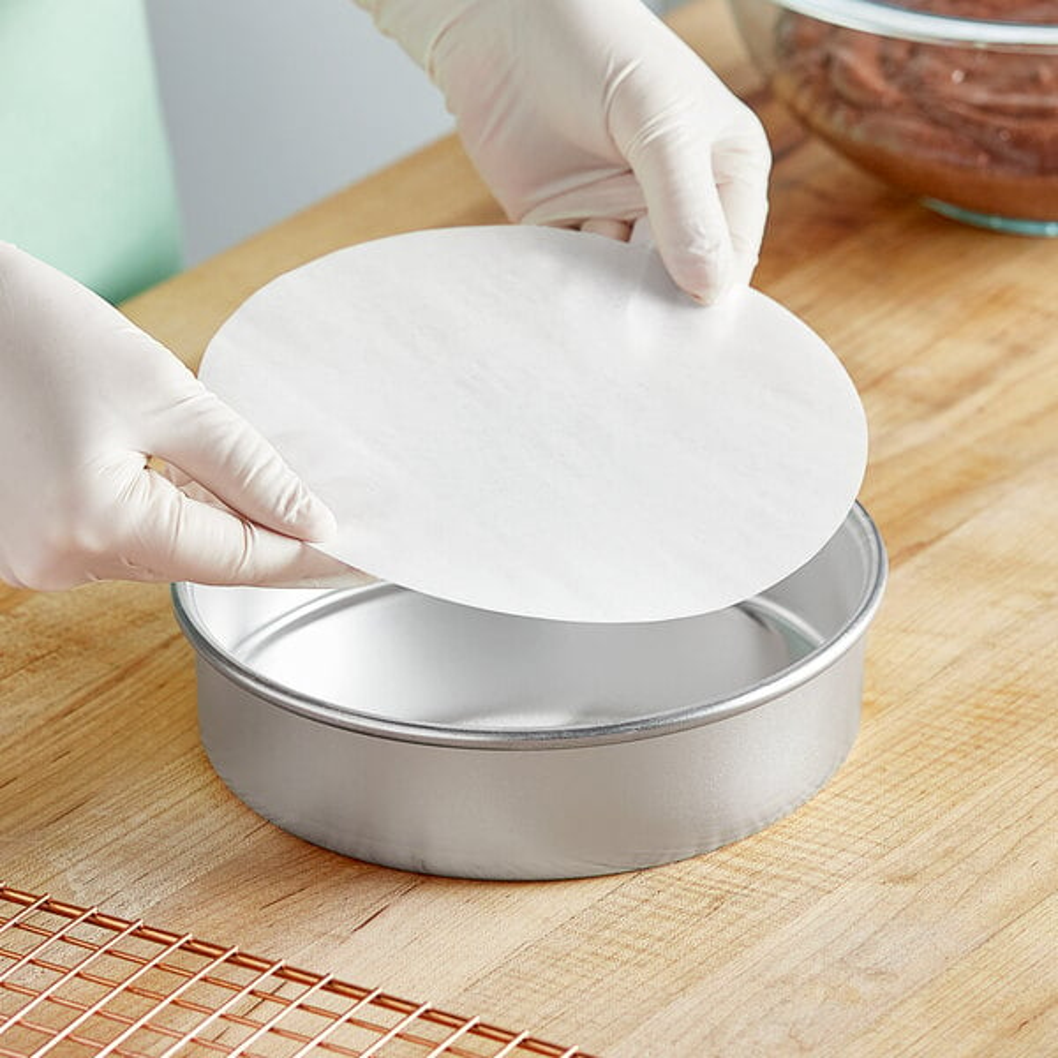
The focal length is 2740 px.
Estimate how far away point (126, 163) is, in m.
1.19
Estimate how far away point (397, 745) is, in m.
0.81
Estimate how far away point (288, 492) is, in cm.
81.6
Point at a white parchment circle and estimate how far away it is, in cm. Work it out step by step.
Location: (545, 422)
Edges: (207, 353), (857, 485)
Span in the image = sqrt((857 - 207)^2 + (485 - 353)^2) = 663 px
Physical span ≈ 21.0 cm
Depth = focal length * physical span / span in the image = 2740 * 21.0 / 663 = 86.8 cm
